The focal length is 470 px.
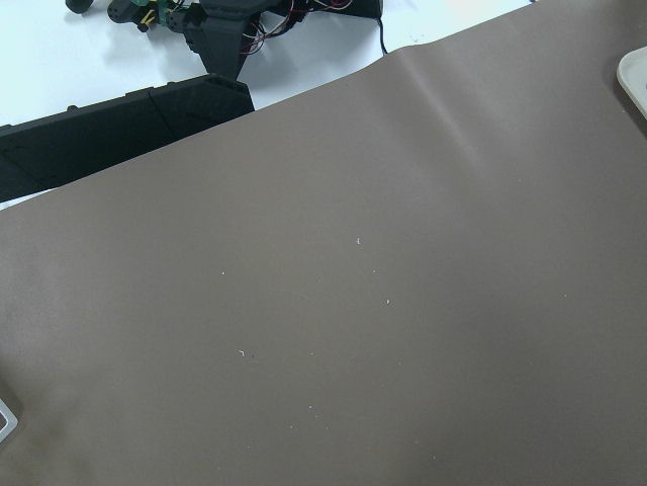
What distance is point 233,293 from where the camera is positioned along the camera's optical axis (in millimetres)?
487

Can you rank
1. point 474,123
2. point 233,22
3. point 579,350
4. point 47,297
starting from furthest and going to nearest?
point 233,22, point 474,123, point 47,297, point 579,350

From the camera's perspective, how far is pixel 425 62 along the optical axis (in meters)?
0.58

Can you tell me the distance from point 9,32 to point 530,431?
0.94m

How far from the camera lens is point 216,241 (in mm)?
508

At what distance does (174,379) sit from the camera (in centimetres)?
46.0

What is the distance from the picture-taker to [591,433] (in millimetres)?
425

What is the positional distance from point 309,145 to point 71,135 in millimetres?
273

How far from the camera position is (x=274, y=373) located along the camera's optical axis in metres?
0.46

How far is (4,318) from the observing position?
1.604ft

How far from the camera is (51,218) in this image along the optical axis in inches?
20.71

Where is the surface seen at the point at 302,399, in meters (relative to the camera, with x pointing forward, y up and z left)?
(0.447, -0.146, 0.020)

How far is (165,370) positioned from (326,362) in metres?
0.16

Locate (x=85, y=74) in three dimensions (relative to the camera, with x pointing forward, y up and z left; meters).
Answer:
(0.724, 0.264, 0.368)

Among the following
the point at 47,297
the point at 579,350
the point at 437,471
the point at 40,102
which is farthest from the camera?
the point at 40,102

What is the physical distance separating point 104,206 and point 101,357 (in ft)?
0.56

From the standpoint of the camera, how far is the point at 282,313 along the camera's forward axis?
0.48 meters

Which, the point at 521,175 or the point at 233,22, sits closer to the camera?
the point at 521,175

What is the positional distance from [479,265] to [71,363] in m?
0.42

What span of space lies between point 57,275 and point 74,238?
0.145 feet

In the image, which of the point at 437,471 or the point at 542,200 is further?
the point at 542,200

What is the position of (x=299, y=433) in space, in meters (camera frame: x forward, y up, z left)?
(0.437, -0.175, 0.023)

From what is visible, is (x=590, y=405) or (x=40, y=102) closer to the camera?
(x=590, y=405)
